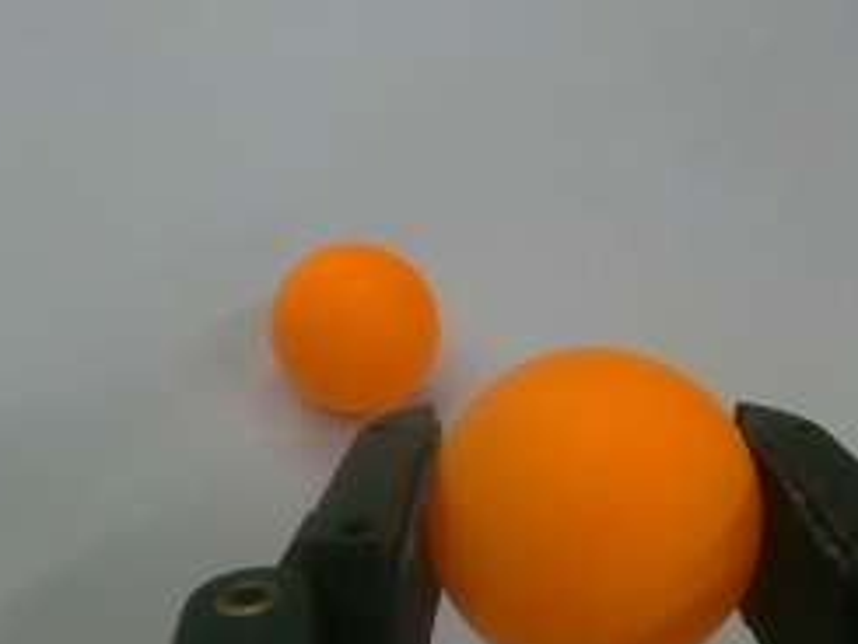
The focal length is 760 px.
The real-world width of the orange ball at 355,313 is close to 3.7 cm.
